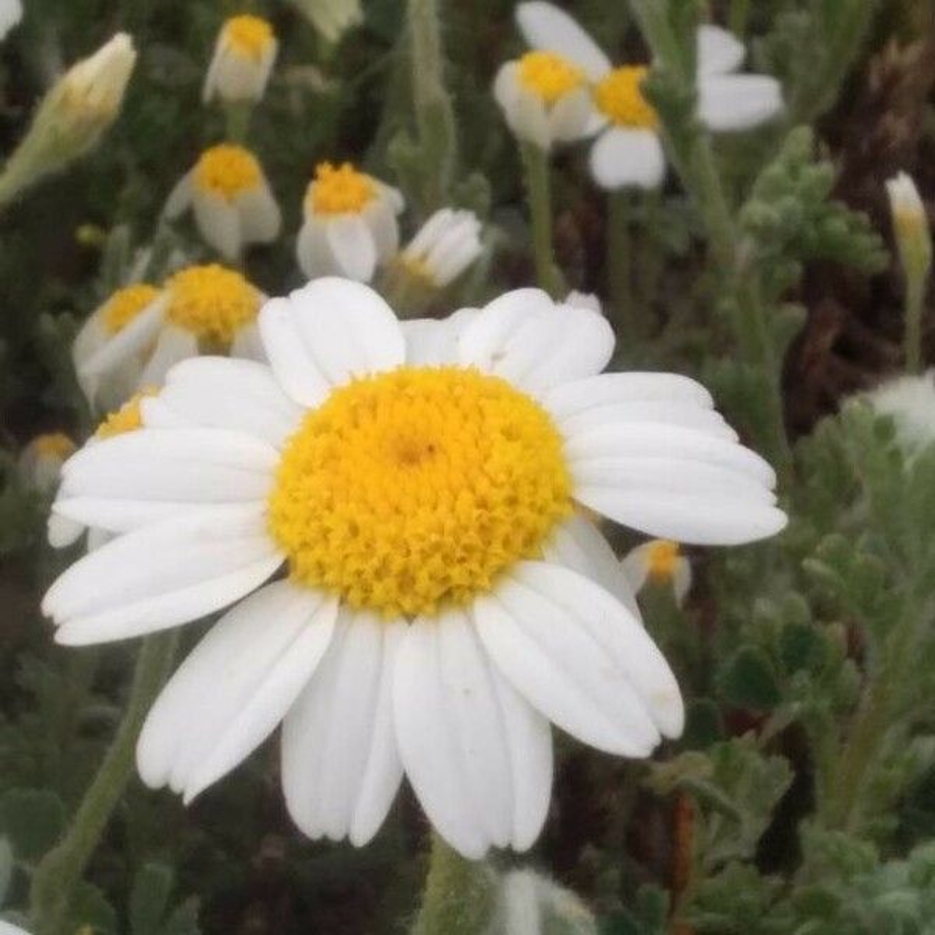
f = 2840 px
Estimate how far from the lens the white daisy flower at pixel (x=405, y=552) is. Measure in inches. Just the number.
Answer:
5.4
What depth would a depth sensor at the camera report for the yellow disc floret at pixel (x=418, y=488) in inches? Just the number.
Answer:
5.5
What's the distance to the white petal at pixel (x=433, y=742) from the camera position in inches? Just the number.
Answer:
5.1
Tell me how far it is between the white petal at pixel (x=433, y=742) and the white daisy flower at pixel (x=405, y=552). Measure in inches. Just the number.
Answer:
0.5
